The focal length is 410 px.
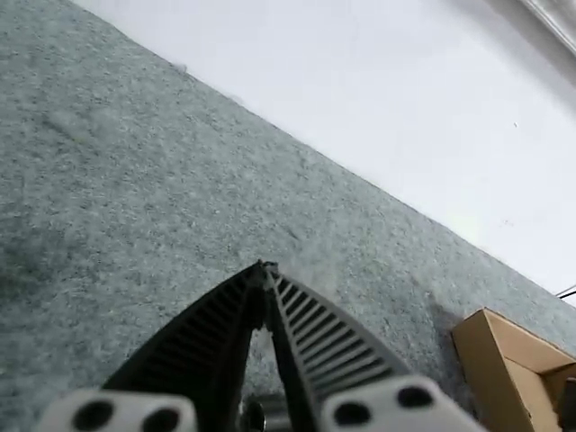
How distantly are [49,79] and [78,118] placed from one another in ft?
0.131

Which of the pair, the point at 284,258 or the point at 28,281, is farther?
the point at 284,258

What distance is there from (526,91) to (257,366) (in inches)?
15.77

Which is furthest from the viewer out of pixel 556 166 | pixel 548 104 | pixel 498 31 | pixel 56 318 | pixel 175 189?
pixel 556 166

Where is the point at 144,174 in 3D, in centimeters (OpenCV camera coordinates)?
(-10.2, -2.9, 28.8)

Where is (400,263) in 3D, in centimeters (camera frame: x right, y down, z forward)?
(11.7, 5.0, 42.0)

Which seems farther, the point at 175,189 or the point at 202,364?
the point at 175,189

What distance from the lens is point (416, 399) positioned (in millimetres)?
76

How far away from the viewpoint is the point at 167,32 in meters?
0.396

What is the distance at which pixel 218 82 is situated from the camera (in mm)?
428

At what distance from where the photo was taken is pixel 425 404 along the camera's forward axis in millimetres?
73

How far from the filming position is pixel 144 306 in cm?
22.1

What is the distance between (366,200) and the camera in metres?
0.468

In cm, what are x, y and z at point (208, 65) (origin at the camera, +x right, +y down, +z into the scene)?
(-8.2, -15.3, 41.6)

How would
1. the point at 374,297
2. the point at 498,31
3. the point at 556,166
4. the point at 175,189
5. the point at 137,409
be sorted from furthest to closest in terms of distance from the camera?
the point at 556,166
the point at 498,31
the point at 374,297
the point at 175,189
the point at 137,409

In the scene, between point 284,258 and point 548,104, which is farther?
point 548,104

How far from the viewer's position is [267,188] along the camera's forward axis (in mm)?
367

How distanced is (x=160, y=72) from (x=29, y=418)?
313mm

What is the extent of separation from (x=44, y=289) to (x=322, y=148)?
34.5 cm

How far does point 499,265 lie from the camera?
0.581 meters

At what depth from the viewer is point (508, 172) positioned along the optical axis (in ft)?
1.647

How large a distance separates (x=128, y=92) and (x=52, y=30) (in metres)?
0.079

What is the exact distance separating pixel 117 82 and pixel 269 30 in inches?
5.99
